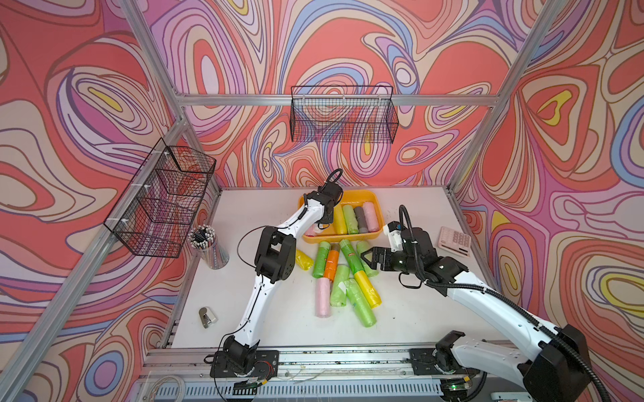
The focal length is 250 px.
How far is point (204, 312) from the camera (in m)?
0.82
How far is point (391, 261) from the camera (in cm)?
70.1
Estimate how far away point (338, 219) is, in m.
1.03
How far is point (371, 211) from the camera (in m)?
1.08
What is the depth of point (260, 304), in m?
0.64
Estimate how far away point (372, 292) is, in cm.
84.8
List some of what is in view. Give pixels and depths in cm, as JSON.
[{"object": "dark grey trash bag roll", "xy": [362, 224], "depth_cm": 104.1}, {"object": "large green trash bag roll", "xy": [363, 311], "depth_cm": 81.4}, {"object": "green roll beside orange", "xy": [322, 256], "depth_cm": 94.8}, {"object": "pencil holder cup with pencils", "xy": [202, 238], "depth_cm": 87.2}, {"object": "pink trash bag roll", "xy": [323, 285], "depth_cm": 86.8}, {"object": "orange trash bag roll", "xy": [329, 272], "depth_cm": 91.8}]
